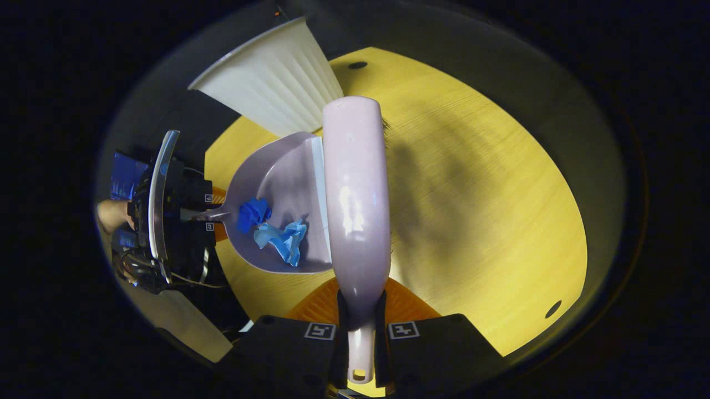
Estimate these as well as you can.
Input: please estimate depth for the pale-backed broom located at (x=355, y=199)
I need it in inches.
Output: ~3.7 in.
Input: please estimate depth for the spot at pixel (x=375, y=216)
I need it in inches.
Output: ~3.8 in.
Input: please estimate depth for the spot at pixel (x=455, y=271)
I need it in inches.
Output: ~8.9 in.
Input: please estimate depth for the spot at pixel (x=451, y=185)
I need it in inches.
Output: ~10.2 in.
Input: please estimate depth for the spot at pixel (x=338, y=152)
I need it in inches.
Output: ~3.8 in.
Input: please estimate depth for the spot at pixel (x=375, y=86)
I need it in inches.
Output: ~13.3 in.
